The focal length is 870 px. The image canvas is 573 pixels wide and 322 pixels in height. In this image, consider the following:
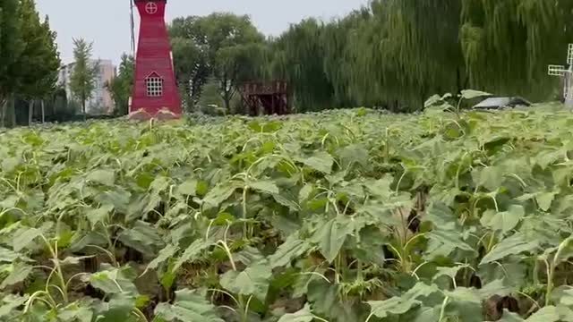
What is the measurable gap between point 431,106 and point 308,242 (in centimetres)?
139

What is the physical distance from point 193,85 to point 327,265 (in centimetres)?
4913

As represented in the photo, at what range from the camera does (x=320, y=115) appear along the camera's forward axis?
356 inches

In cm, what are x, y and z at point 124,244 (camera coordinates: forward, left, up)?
(167, 31, -16)

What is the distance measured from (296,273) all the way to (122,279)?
0.26 m

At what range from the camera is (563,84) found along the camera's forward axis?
16.2 metres

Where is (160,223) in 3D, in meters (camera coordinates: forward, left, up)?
(1.71, 0.25, -0.12)

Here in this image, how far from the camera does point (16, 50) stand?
86.5ft

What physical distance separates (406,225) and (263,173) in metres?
0.33

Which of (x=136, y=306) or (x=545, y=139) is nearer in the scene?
(x=136, y=306)

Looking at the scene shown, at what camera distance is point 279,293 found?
135 centimetres

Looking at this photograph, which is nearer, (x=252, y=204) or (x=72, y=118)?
(x=252, y=204)

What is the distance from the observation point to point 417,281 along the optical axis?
121cm

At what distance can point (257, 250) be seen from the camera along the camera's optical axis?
1415 mm

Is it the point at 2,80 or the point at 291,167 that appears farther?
the point at 2,80

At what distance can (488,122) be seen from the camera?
3133 mm

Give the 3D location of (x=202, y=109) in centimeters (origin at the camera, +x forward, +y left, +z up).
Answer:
(4028, 389, 239)

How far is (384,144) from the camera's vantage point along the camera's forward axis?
2572 mm

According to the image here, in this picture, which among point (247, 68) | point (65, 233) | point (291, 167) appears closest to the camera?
point (65, 233)

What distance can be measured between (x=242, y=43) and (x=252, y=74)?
391 centimetres

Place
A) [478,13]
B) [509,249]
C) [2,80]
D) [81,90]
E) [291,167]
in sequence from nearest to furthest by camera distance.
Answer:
[509,249], [291,167], [478,13], [2,80], [81,90]

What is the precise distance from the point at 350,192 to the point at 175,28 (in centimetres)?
4978

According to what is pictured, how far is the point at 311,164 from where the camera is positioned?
1847mm
